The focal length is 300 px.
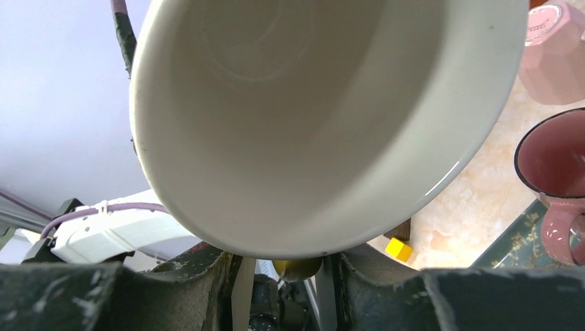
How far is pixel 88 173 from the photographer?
0.65m

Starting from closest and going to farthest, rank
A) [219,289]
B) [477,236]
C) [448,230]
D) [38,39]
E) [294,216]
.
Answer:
1. [219,289]
2. [294,216]
3. [477,236]
4. [448,230]
5. [38,39]

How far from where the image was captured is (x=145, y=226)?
328 millimetres

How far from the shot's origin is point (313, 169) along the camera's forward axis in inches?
3.75

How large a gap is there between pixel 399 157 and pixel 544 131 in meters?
0.28

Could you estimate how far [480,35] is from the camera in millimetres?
75

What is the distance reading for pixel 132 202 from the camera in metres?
0.34

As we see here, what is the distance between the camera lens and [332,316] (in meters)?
0.08

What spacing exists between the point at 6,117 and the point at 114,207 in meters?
0.43

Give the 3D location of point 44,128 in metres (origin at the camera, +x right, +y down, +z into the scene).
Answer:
(-0.496, -0.078, 0.589)

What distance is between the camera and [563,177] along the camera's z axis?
0.30m

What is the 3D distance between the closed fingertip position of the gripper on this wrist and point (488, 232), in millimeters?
356

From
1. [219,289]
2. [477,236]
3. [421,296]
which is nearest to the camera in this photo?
[421,296]

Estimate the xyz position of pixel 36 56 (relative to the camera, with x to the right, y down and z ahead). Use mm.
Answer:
(-462, -201, 532)

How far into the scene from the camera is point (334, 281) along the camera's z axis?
7.2 centimetres

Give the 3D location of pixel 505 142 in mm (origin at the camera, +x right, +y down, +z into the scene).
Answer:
(303, -36, 422)

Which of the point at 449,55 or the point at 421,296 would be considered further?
the point at 449,55

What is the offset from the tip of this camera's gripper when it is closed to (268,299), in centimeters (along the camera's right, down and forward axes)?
(-3.7, 20.0, 34.8)

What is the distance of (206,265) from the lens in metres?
0.07

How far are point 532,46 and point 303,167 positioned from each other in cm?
39.0

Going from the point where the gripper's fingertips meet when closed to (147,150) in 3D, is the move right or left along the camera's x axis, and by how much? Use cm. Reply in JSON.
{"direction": "left", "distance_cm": 2.5}

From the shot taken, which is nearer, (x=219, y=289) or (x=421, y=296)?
(x=421, y=296)

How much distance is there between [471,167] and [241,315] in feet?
1.50

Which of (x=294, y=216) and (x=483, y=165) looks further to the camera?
(x=483, y=165)

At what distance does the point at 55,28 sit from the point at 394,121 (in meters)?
0.66

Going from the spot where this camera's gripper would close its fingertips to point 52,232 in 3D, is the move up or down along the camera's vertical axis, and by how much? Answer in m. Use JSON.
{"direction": "down", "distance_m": 0.056}

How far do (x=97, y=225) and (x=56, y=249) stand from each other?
0.167 feet
